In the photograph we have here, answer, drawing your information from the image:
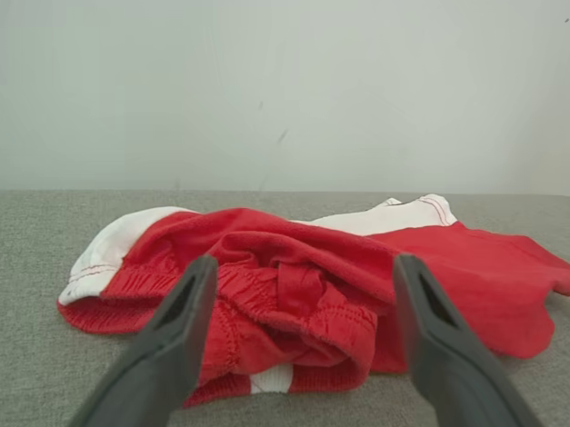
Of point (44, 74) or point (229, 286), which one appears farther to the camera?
point (44, 74)

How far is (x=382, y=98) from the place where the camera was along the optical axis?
1.801 ft

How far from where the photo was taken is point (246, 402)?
0.181m

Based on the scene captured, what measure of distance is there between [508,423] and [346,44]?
491mm

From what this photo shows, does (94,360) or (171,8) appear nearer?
(94,360)

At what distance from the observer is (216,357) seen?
15.5 cm

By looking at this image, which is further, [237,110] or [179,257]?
[237,110]

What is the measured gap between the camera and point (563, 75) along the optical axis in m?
0.634

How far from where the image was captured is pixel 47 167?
0.446 meters

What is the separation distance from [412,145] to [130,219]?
46.8cm

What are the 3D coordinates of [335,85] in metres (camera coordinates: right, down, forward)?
(0.056, -0.147, 0.519)

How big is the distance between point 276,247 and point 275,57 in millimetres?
343

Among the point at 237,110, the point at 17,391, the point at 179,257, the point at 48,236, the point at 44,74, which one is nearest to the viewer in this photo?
the point at 17,391

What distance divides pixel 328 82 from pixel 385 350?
379mm

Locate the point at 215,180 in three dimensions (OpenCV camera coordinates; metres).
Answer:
(-0.081, -0.038, 0.520)

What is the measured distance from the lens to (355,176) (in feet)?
1.941

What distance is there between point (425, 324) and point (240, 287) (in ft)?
0.322

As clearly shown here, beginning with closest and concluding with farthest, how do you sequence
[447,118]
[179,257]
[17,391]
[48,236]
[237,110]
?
[17,391] < [179,257] < [48,236] < [237,110] < [447,118]

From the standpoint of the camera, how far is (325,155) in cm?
55.9

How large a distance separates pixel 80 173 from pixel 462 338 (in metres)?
0.454

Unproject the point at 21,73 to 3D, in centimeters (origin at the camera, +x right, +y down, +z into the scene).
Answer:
(-23.4, -12.5, 40.1)

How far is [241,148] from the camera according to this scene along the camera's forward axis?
514 millimetres

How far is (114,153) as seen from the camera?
0.464m
